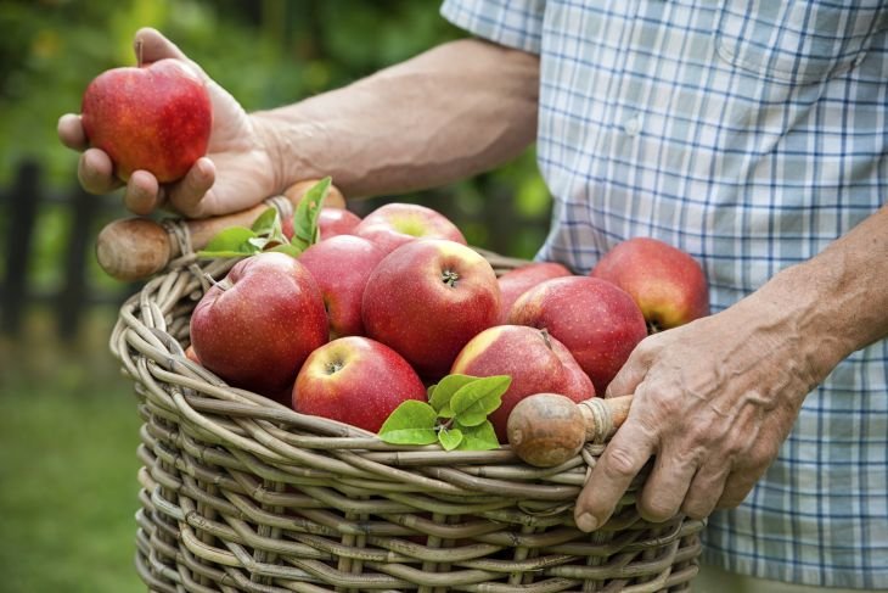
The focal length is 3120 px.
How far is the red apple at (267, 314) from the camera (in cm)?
172.3
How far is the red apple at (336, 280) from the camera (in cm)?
178.1
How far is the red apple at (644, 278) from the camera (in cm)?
183.4
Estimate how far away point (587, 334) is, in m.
1.755
